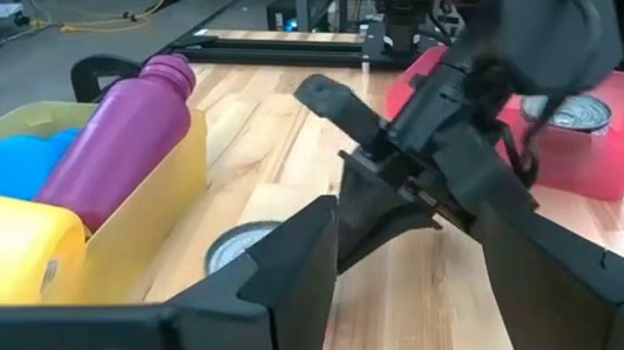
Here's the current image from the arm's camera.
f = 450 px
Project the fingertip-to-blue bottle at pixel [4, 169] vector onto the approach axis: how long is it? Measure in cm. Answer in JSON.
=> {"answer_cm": 21.2}
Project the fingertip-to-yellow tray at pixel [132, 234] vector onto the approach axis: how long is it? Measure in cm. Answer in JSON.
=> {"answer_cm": 17.4}
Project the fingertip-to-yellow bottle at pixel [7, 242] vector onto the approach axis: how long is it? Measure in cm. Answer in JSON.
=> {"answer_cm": 9.7}
